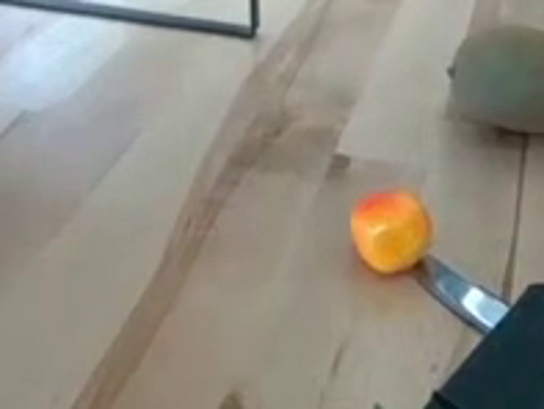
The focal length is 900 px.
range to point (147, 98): 0.46 meters
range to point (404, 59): 0.49 meters
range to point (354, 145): 0.42 meters
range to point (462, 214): 0.37 meters
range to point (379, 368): 0.31 meters
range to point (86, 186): 0.40 meters
